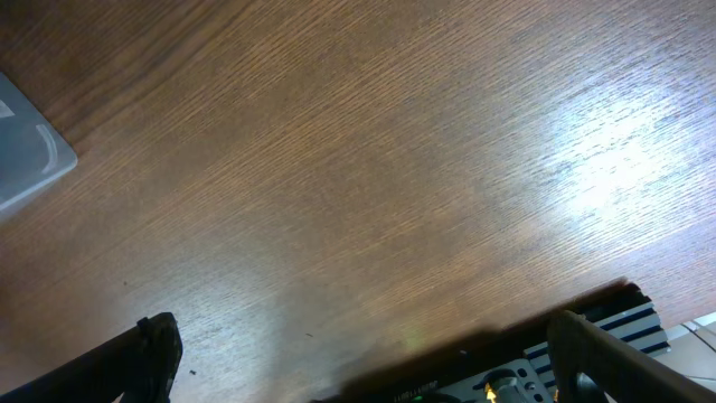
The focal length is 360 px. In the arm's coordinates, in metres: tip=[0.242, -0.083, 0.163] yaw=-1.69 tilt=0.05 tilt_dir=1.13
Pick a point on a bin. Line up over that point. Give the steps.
Bin: pixel (27, 157)
Going straight down, the gripper lands at: (367, 150)
Offset right in the image ≈ -0.205 m
Offset up in the image ≈ 0.006 m
Image right, in the arm's axes = (cos(yaw), sin(yaw)) = (cos(-1.69), sin(-1.69)) = (-0.119, -0.993)
Image up, in the arm's axes = (-sin(yaw), cos(yaw)) = (0.993, -0.119)
Move = offset right × image right + offset up × image up = -0.205 × (-0.119, -0.993) + 0.006 × (0.993, -0.119) = (0.030, 0.203) m
New position = tip + move = (0.242, -0.083) + (0.030, 0.203) = (0.272, 0.120) m
Distance to move = √(0.030² + 0.203²) = 0.205 m
Lined up before the move (within 0.02 m)? 0.205 ≥ 0.02, so no
